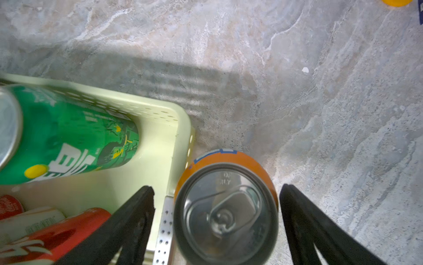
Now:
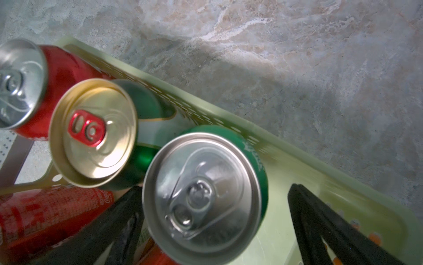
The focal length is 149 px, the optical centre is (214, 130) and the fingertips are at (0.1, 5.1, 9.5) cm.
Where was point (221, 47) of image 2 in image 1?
[95, 42]
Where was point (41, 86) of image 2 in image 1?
out of view
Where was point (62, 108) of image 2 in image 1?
out of view
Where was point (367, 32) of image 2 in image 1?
[203, 2]
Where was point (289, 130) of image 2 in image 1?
[164, 93]
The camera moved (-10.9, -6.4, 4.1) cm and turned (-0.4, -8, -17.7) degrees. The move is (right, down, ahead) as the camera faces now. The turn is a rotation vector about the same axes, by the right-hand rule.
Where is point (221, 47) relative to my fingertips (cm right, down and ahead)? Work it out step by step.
Match in image 1: (95, 42)
Lens distortion: small
Corrected for the turn = (95, 42) rotated by (0.4, 8, 17.7) degrees = (154, 21)
Disparity in x = 154 - 221 = -67 px
Pixels from centre = 154 - 214 = -60 px
Depth = (focal length * move right - pixels from centre * move ahead) / disparity = (149 * (-10.9) - (-60) * 4.1) / (-67) = (-1624.1 - (-246)) / (-67) = -1378.1 / (-67) = 20.6 cm
Right of the camera: about 0.9 cm
Down from the camera: about -10.7 cm
Offset = (right, down, depth) - fingertips = (0.9, -10.7, 20.6) - (0.1, 5.1, 9.5) = (0.8, -15.8, 11.1) cm
Between the fingers? no
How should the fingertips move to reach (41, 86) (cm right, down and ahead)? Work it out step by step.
Match in image 1: out of view, so can't triangulate
Depth by eye: about 8.7 cm
Right of the camera: about -10.1 cm
Down from the camera: about -2.4 cm
Offset = (right, down, depth) - fingertips = (-10.1, -2.4, 8.7) - (0.1, 5.1, 9.5) = (-10.2, -7.5, -0.8) cm
Between the fingers? no
